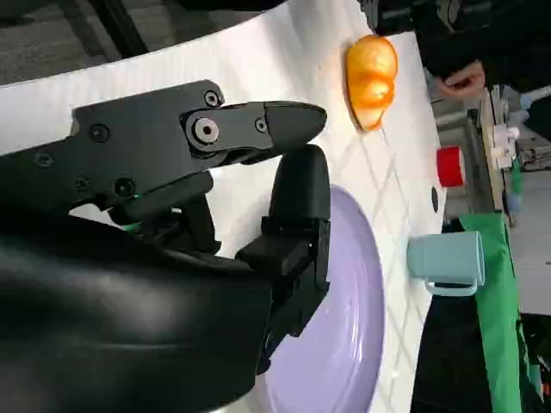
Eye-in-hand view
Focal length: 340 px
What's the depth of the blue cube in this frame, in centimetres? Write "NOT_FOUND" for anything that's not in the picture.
NOT_FOUND
Any bread in view? (yes/no)
yes
